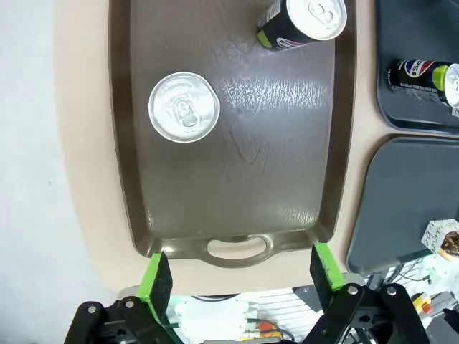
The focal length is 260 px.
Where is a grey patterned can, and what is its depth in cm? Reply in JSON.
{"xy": [184, 107], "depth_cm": 18.1}
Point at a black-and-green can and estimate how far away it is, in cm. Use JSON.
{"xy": [305, 21], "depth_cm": 16.4}
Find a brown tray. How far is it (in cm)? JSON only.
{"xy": [237, 180], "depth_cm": 33.5}
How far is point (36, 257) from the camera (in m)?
0.423
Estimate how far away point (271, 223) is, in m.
0.365
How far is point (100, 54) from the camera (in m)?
0.258
